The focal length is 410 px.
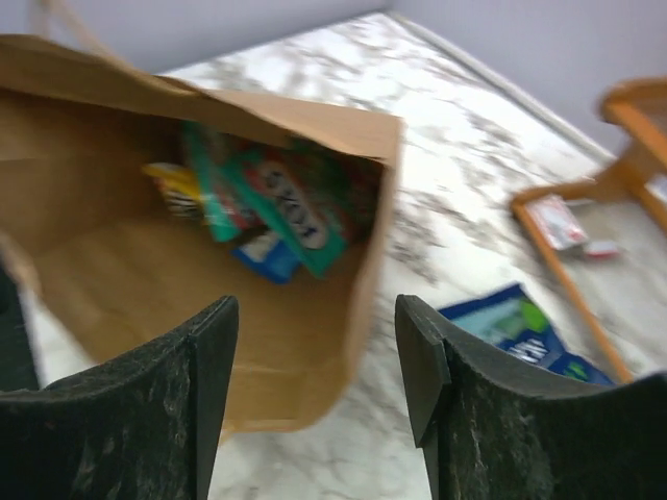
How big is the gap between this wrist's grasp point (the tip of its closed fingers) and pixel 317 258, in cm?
26.0

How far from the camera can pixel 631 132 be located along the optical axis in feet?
1.169

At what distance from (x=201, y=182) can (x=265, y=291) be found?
122mm

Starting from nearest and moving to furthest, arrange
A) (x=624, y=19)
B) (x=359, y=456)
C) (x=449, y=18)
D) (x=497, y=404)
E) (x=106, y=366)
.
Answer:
(x=497, y=404), (x=106, y=366), (x=359, y=456), (x=624, y=19), (x=449, y=18)

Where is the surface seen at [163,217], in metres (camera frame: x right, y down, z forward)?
(-0.186, -0.038, 0.442)

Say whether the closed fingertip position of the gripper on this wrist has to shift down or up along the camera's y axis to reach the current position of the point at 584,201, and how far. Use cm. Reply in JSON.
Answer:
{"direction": "up", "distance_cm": 7.9}

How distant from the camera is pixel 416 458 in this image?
343 mm

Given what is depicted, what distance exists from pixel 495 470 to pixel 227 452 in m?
0.327

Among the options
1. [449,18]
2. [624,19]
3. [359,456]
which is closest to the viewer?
[359,456]

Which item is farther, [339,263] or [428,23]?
[428,23]

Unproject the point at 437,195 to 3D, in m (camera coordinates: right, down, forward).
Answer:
(0.129, -0.072, 0.520)

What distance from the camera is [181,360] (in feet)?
0.300

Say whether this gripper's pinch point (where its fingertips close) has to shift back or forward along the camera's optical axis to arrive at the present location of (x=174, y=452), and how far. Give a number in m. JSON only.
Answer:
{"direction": "back", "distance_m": 0.064}

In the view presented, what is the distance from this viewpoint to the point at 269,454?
13.43 inches

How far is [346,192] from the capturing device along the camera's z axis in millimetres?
430

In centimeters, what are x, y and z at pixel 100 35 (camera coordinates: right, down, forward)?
(-35.5, -32.6, 61.2)

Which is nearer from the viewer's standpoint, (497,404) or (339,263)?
(497,404)

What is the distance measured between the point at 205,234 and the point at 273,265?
0.097m

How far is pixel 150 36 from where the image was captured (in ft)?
2.126

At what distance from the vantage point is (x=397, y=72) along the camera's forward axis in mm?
685

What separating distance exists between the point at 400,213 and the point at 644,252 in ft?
0.939

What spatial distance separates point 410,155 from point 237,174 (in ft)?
0.882

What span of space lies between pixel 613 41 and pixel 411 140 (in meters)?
0.283

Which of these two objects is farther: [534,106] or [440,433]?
[534,106]

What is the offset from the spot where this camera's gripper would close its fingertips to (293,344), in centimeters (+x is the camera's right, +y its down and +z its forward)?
(-3.2, 6.7, 23.2)

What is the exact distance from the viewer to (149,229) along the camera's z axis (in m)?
0.429

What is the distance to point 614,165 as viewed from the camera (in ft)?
1.513
